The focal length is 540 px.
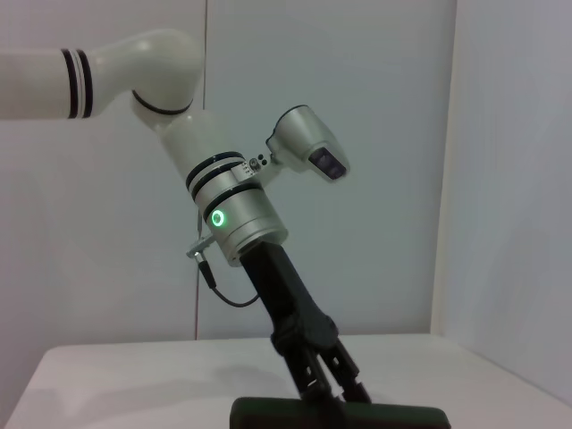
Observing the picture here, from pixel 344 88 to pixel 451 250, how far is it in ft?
0.938

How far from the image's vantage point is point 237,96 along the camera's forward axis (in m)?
0.738

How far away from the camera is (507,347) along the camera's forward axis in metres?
0.687

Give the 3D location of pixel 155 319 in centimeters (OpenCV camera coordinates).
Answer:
(-18.6, 14.1, 73.9)

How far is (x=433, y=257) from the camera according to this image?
0.848m

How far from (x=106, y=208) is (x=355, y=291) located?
1.238ft

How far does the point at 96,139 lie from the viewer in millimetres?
689

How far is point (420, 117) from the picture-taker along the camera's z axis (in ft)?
2.662

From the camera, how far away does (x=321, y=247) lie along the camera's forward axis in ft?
2.615

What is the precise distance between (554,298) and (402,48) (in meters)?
0.403

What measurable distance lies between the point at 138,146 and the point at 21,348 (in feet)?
0.984

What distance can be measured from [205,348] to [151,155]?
265 millimetres

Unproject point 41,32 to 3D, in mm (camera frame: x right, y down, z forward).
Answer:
(-305, -223, 665)

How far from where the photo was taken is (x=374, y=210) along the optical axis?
0.812 m

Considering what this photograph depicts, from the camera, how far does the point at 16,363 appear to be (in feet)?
2.303

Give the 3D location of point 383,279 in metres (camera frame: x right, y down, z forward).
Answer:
(0.141, 0.098, 0.831)

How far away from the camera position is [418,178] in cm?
82.3

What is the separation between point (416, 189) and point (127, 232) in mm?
424
